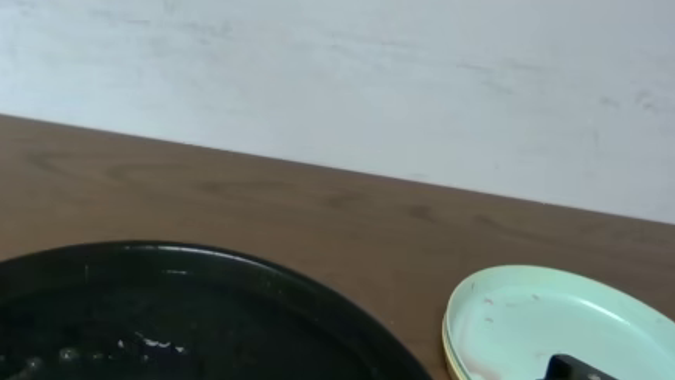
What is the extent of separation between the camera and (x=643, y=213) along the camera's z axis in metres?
0.644

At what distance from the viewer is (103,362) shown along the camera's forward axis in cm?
28.6

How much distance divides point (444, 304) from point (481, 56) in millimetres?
290

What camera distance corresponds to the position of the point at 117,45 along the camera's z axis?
0.566 metres

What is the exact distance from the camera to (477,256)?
1.614 feet

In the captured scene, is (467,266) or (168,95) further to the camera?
(168,95)

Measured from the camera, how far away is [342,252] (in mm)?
455

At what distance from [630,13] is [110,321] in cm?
57.1

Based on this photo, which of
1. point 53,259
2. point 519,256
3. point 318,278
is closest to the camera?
point 53,259

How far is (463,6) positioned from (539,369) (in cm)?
36.8

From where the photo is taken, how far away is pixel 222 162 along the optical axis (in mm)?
582

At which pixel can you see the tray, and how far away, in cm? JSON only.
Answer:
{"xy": [176, 278], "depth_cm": 36.6}

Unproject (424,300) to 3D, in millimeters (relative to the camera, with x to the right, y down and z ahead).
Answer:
(69, 90, 414)

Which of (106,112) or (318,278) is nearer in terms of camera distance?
(318,278)

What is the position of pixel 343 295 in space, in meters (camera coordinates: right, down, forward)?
(0.004, 0.084, 0.399)

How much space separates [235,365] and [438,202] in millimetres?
344

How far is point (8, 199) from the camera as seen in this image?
1.426 feet

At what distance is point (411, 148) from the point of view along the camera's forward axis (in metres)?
0.612
